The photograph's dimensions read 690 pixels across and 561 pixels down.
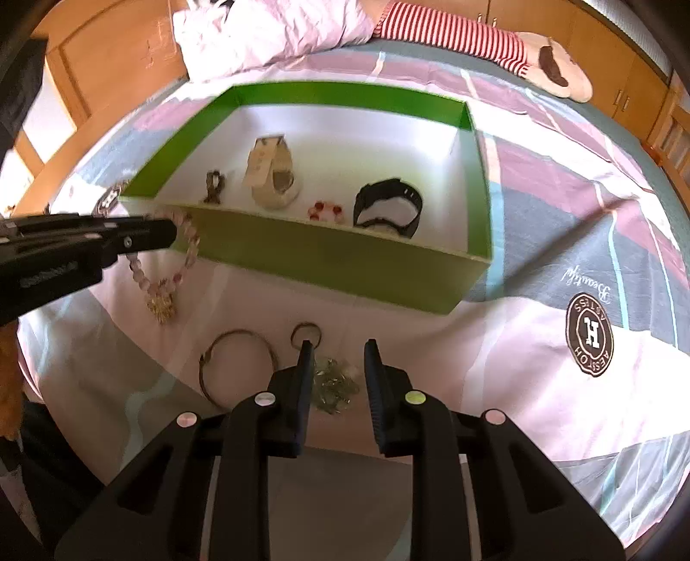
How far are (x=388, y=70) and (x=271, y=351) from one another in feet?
1.875

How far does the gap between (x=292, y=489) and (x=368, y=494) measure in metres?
0.048

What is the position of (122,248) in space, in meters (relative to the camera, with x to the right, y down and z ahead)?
(-0.110, -0.017, 0.100)

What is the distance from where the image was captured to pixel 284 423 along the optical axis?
7.1 centimetres

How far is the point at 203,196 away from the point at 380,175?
186 millimetres

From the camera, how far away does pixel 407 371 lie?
0.534ft

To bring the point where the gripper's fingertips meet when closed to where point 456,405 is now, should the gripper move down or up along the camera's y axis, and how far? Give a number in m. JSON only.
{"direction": "down", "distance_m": 0.046}

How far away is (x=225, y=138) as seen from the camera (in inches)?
10.83

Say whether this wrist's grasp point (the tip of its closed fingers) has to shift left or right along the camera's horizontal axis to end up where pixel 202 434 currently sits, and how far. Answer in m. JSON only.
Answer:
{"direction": "left", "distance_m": 0.043}

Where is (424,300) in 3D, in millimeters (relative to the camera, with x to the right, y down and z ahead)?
(55, 13, 169)

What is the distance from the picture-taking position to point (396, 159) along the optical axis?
0.262 metres

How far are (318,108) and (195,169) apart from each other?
0.157 m

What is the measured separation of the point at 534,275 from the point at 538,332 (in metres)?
0.047

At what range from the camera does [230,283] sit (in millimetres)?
198

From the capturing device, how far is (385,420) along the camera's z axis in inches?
2.79

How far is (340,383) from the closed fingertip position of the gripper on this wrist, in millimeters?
42

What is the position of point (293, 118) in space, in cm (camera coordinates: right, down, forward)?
(-5.7, -20.0, 27.9)

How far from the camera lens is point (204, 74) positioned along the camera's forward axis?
0.425 metres

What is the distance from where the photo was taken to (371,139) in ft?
0.916

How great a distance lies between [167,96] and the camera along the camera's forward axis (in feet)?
1.511

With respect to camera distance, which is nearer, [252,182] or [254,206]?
[252,182]

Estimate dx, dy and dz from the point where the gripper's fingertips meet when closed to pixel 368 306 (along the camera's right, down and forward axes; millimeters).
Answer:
(18, -19, 56)

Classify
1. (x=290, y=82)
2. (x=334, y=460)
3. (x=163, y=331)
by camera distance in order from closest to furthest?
(x=334, y=460)
(x=163, y=331)
(x=290, y=82)

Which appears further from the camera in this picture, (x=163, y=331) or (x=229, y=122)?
(x=229, y=122)

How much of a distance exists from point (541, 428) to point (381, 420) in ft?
0.537

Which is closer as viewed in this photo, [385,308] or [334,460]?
[334,460]

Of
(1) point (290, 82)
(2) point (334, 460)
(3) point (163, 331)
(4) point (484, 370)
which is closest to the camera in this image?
(2) point (334, 460)
